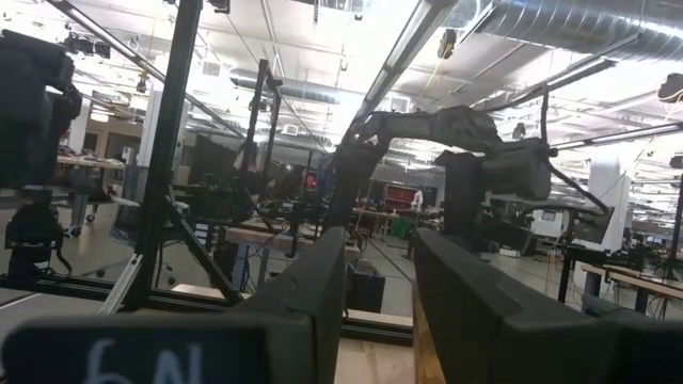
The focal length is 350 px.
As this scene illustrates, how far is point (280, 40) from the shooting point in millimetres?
4334

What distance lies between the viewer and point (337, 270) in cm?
8.8

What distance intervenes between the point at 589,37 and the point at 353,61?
260.6 centimetres

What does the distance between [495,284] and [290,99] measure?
5337mm

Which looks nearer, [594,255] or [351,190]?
[351,190]

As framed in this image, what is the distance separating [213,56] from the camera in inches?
189.24

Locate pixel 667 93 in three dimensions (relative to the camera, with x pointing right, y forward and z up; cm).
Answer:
(350.3, 371.7, 108.2)

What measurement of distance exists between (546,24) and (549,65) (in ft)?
5.54

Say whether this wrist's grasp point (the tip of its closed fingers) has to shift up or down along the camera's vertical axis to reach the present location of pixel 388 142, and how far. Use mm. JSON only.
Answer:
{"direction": "up", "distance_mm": 114}

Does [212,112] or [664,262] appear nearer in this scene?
[664,262]

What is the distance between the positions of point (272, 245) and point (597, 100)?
468.0 cm

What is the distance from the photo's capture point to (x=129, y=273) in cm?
69.9

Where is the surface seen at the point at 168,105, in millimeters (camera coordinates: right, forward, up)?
(-367, 729, 187)

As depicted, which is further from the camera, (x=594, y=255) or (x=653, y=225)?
(x=653, y=225)

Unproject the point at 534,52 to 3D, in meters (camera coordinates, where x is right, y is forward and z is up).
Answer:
(2.101, 3.779, 1.545)

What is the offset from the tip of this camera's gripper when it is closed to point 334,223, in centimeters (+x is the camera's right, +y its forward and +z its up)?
(-2.7, 61.7, -4.3)

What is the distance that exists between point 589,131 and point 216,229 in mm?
5210

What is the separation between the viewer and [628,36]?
8.420 ft

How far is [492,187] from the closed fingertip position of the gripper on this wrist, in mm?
387

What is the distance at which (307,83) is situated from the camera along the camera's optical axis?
5.17 metres

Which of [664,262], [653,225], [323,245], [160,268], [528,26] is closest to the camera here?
[323,245]

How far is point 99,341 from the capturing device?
34mm

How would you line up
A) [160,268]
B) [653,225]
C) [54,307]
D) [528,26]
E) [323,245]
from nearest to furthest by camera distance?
[323,245], [54,307], [160,268], [528,26], [653,225]

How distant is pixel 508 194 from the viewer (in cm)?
43.7

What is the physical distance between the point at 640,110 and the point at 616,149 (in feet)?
1.83

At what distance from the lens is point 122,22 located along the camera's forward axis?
4.24 metres

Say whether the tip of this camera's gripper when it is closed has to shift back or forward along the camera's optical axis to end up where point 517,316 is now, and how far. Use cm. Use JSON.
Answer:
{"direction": "back", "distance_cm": 5.0}
